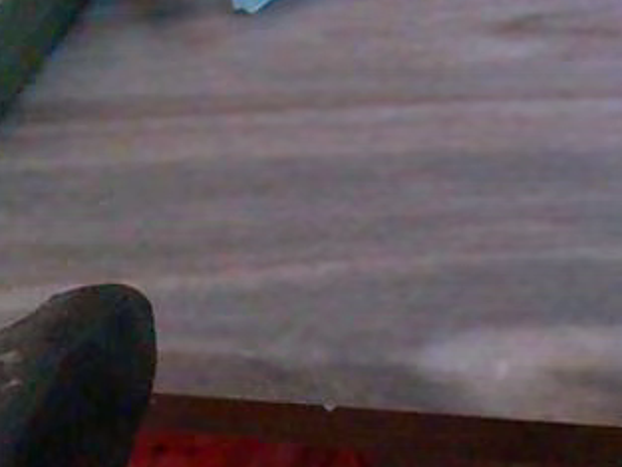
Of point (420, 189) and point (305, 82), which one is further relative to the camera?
point (305, 82)

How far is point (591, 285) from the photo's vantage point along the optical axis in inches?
5.49

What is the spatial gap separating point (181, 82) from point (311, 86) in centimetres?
3.3

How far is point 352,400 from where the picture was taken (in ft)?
0.450

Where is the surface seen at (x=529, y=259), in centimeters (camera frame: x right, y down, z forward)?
(4.0, 0.5, 14.6)

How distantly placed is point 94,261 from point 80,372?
0.084 metres

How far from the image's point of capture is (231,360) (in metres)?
0.139

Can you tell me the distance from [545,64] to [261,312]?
97 millimetres

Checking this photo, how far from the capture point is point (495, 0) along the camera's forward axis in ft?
0.721

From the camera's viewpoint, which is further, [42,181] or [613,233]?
[42,181]

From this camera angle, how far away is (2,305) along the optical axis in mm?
154

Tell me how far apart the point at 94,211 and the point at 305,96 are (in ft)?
0.189

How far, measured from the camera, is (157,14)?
23.4cm

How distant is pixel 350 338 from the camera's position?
13.8 centimetres

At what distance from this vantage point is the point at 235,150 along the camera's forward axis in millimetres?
184

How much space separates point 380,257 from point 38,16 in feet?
0.422

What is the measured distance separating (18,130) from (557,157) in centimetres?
12.5

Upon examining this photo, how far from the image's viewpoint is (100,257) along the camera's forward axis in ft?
0.528

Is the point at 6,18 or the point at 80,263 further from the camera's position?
the point at 6,18

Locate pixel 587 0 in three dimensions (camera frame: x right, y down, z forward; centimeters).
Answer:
(7.2, -6.1, 21.2)

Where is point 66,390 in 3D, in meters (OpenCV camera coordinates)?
(-0.023, 0.015, 0.076)
